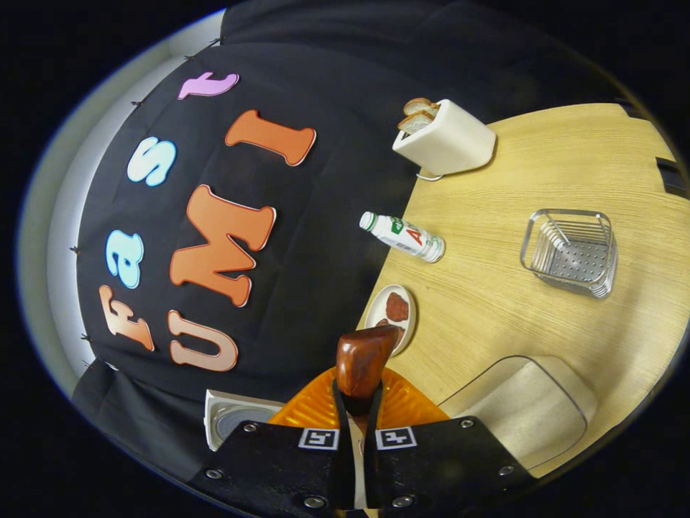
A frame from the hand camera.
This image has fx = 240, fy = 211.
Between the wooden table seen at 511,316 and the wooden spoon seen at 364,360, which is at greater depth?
The wooden table sits farther back.
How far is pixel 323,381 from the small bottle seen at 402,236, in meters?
Roughly 0.366 m.
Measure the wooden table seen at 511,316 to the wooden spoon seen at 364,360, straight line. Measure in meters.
I'd say 0.289 m.
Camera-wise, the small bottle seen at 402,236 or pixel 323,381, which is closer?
Pretty sure it's pixel 323,381.
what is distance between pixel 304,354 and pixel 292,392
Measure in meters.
Around 0.287 m.
